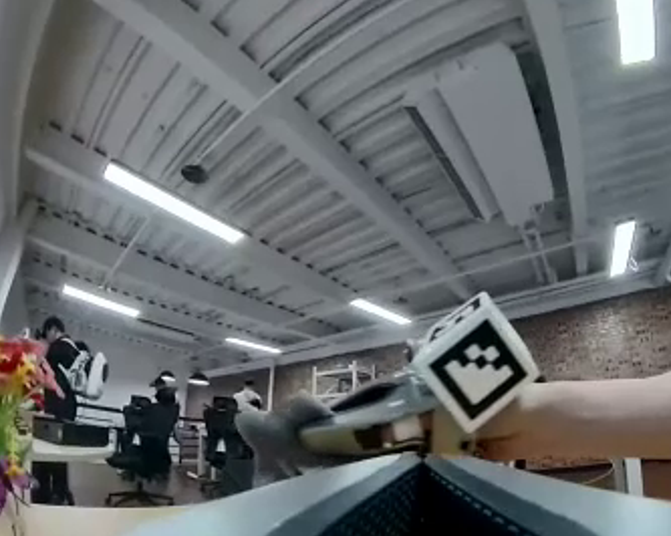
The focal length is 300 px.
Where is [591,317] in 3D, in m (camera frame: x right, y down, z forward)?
(3.591, 0.624, 3.286)

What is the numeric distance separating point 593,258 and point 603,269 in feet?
1.125

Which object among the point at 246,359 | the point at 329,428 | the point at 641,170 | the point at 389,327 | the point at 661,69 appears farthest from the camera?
the point at 246,359

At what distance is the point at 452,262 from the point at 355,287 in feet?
5.265

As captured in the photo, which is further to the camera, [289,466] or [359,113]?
[359,113]

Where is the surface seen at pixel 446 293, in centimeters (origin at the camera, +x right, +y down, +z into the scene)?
(167.6, 36.7, 441.8)

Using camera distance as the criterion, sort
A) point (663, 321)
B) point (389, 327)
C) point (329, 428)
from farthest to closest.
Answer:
1. point (389, 327)
2. point (663, 321)
3. point (329, 428)

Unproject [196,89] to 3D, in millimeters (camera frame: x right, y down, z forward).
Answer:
(-1063, -1306, 2142)

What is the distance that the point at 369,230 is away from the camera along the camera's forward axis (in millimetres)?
3491

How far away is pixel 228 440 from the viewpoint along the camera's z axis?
11.211 feet

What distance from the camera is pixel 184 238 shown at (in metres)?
3.852

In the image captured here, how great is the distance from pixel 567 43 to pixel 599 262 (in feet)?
10.283

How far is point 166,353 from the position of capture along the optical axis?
5592 mm

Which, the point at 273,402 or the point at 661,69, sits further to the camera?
the point at 273,402

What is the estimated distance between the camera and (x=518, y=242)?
10.777 feet

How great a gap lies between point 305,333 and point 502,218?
12.769 ft

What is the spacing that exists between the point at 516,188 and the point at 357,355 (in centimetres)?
383.0

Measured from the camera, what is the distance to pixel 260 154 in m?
2.682

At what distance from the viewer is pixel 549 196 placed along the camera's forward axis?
220.8 centimetres

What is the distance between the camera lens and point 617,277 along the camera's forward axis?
313.8 cm

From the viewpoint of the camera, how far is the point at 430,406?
0.186m

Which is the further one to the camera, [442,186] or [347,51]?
[442,186]

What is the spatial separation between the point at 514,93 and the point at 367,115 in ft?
3.536
